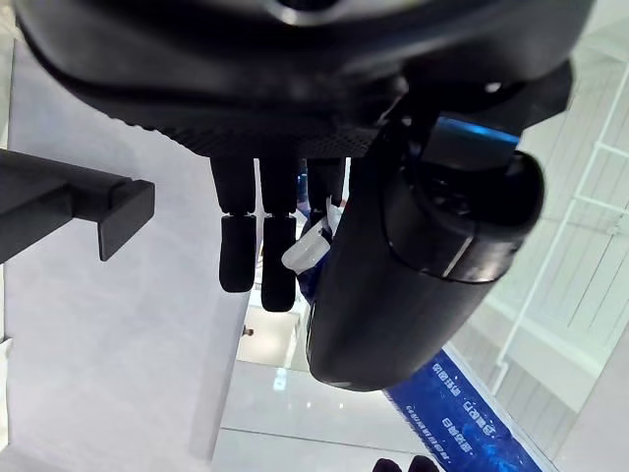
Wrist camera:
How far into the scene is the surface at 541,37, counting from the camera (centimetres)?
4.1
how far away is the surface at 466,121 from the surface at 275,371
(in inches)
18.5
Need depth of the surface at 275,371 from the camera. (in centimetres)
45.6
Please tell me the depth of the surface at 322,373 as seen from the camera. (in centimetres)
8.6
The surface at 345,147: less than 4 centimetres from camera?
No.
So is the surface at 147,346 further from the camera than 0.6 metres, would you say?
No.
